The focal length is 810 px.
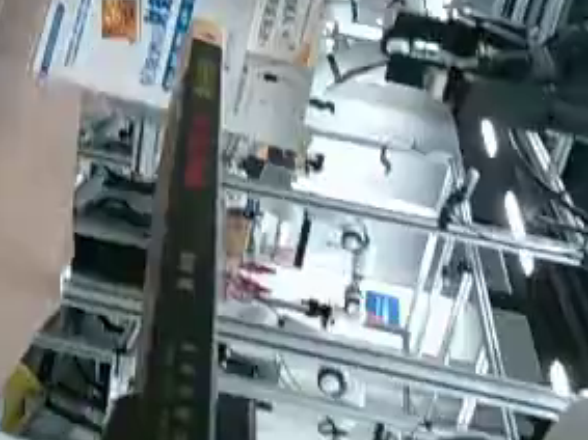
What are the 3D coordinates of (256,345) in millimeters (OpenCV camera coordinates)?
(-74, 237, 1547)

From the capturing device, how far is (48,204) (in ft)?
4.42

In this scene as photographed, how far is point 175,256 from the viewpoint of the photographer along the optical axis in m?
0.16

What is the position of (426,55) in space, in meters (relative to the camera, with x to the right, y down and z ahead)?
(0.098, -0.124, 0.606)

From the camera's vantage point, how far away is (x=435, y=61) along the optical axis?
60.0cm

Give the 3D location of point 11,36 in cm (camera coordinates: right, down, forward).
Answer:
(-37.7, -24.6, 103.9)

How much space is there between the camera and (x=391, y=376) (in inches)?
64.25

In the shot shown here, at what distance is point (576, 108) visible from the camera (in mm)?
568

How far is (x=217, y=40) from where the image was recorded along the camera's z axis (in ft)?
0.79

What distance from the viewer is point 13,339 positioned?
131.4 cm

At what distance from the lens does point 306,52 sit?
98.5cm

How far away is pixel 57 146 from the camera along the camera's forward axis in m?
1.33
